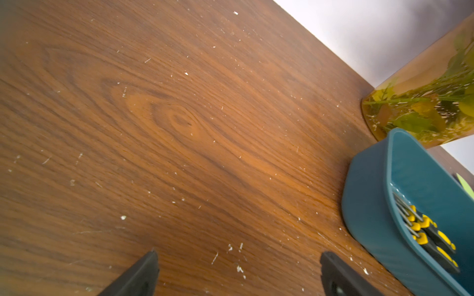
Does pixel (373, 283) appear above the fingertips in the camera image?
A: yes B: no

B

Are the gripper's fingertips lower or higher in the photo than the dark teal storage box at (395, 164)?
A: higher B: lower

B

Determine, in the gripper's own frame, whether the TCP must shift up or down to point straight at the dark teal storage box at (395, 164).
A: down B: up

A

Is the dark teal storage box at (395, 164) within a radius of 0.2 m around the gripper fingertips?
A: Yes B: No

B

